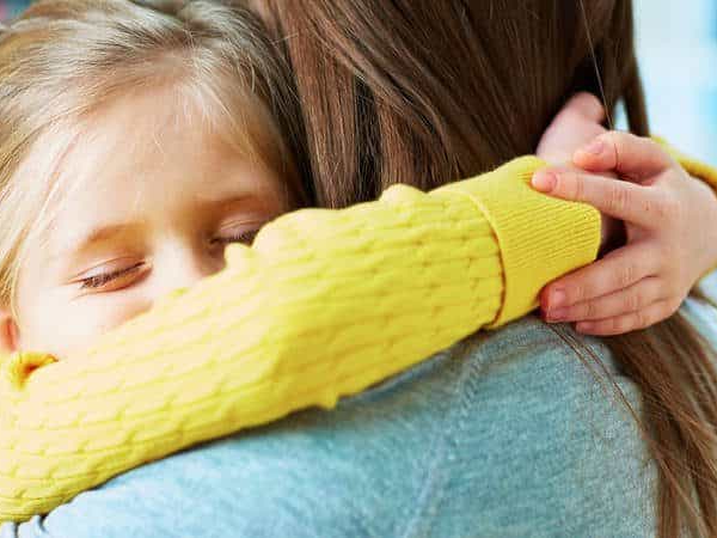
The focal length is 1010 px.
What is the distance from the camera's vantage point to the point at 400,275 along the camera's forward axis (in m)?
0.68

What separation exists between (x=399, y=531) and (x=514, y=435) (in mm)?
110

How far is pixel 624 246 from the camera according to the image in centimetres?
87

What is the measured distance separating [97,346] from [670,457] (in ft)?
1.55

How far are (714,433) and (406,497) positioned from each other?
360 millimetres

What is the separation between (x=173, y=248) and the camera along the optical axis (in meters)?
0.92

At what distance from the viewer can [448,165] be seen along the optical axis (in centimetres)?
86

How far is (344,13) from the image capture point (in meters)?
0.85

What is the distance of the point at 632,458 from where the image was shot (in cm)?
81

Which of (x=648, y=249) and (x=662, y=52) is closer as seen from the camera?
(x=648, y=249)

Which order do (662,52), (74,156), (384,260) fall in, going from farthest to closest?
(662,52), (74,156), (384,260)

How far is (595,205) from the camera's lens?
2.74 feet

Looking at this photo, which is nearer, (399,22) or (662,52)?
(399,22)

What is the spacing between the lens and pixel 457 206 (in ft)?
2.43

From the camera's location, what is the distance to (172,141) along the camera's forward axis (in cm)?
93

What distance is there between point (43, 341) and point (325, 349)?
0.44 meters

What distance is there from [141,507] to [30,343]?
15.1 inches

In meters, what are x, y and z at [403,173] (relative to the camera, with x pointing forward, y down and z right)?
(0.85, -0.08, 0.04)

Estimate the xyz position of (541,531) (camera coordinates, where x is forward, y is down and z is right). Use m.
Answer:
(0.73, 0.19, 0.13)

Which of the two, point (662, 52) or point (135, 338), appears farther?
point (662, 52)

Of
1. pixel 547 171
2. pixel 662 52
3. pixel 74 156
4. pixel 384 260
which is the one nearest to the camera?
pixel 384 260

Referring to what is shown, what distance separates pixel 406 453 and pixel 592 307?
0.77 ft

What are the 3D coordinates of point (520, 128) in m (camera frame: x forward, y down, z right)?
(0.92, -0.13, 0.15)
